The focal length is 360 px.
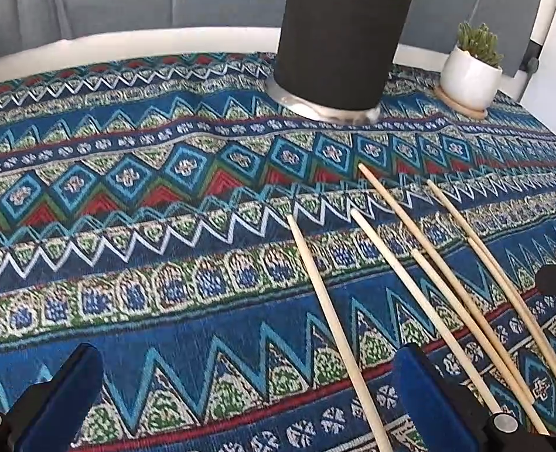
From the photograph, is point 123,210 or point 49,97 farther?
point 49,97

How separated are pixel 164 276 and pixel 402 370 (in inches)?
4.45

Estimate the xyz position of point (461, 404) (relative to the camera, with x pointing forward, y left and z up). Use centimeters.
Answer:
(7.6, -4.8, -4.4)

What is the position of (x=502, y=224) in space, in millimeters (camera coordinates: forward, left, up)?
(254, -184, 4)

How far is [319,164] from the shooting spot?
0.253 metres

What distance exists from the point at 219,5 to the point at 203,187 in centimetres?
35.6

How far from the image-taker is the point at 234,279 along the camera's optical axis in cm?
17.1

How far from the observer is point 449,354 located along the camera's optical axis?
0.531 ft

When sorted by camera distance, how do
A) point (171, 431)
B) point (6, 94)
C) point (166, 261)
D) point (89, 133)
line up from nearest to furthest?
1. point (171, 431)
2. point (166, 261)
3. point (89, 133)
4. point (6, 94)

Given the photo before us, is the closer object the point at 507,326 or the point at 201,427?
the point at 201,427

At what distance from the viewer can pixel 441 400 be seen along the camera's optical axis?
8.0 centimetres

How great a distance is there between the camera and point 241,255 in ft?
0.594

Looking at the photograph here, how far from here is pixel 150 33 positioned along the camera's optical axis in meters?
0.420

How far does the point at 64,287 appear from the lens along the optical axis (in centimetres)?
14.8

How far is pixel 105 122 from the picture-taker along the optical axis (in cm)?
25.0

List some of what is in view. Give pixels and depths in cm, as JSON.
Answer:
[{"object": "black cylindrical holder", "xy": [343, 20], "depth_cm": 24.7}]

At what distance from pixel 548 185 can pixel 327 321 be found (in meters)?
0.350

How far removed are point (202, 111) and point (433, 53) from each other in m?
0.546
